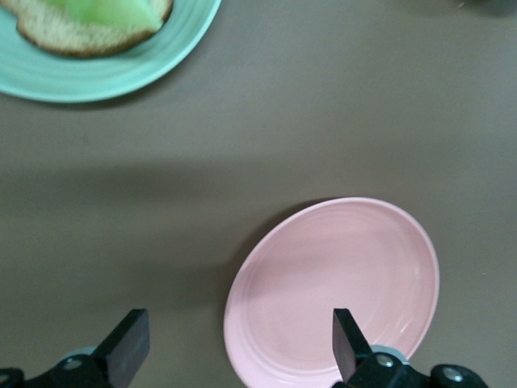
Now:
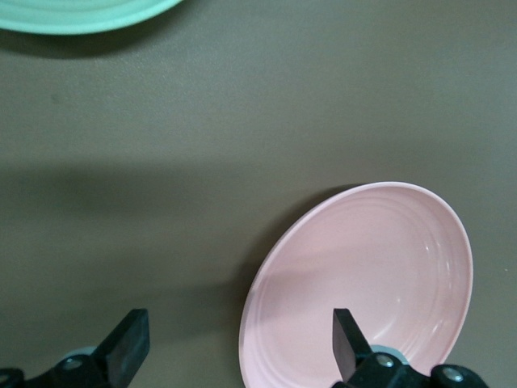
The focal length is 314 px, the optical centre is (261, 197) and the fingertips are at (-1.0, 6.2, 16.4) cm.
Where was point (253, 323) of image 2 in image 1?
[238, 302]
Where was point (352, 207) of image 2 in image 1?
[327, 217]
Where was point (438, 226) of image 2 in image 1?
[405, 237]
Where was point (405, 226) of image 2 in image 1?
[377, 235]
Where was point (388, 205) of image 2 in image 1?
[361, 217]
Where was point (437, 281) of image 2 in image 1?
[408, 283]
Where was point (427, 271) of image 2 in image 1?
[399, 275]
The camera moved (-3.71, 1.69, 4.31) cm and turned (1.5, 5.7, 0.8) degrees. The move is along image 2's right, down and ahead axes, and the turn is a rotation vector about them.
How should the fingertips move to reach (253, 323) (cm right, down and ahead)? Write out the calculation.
Same point in image 1: (238, 302)
Lens distortion: small
Without the rotation = (238, 302) rotated by (-1.5, -5.7, -0.8) degrees = (207, 313)
Parallax in x = 207 - 253 = -46 px
Pixels from centre = 207 - 261 = -54 px
Depth = (focal length * move right - pixels from centre * move ahead) / parallax = (314 * (-3.71) - (-54) * 4.31) / (-46) = (-1164.94 - (-232.74)) / (-46) = -932.2 / (-46) = 20.3 cm
Right of the camera = (x - centre x) * depth / focal length = (253 - 261) * 20.3 / 314 = -0.5 cm
Down from the camera = (y - centre y) * depth / focal length = (323 - 197) * 20.3 / 314 = 8.1 cm
From the fingertips = (right, down, depth) - fingertips = (-0.5, 8.1, 20.3) - (-1.0, 6.2, 16.4) = (0.5, 1.9, 3.9) cm
Is that point where the fingertips would close? no
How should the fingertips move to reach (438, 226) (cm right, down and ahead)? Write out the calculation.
Same point in image 1: (405, 237)
Lens distortion: small
Without the rotation = (405, 237) rotated by (-1.5, -5.7, -0.8) degrees = (370, 242)
Parallax in x = 370 - 438 = -68 px
Pixels from centre = 370 - 261 = 109 px
Depth = (focal length * move right - pixels from centre * move ahead) / parallax = (314 * (-3.71) - 109 * 4.31) / (-68) = (-1164.94 - 469.79) / (-68) = -1634.73 / (-68) = 24.0 cm
Right of the camera ~ 13.7 cm
Down from the camera ~ 2.3 cm
From the fingertips = (right, down, depth) - fingertips = (13.7, 2.3, 24.0) - (-1.0, 6.2, 16.4) = (14.7, -3.9, 7.6) cm
Is that point where the fingertips would close? no
